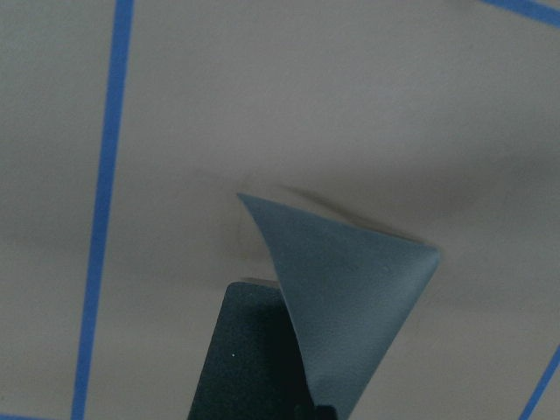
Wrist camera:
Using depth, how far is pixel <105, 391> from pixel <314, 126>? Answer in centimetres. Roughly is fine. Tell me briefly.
distance from pixel <105, 391> to pixel <314, 126> is roughly 26 cm
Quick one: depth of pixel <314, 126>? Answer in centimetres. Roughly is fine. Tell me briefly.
Pixel <314, 126> lies at roughly 27 cm from the camera.
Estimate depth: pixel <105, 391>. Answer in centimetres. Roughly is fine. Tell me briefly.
The range from the camera to pixel <105, 391> is 32 cm.
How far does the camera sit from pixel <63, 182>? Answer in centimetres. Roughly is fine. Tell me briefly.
Pixel <63, 182> lies at roughly 26 cm from the camera.
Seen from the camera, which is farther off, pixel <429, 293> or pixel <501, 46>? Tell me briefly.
When pixel <429, 293> and pixel <501, 46> are compared by camera distance, the farther is pixel <429, 293>.
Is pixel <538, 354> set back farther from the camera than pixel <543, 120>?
Yep
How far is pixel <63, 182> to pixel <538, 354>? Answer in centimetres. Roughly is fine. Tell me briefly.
A string stretched from pixel <63, 182> to pixel <538, 354> would measure 40 cm.
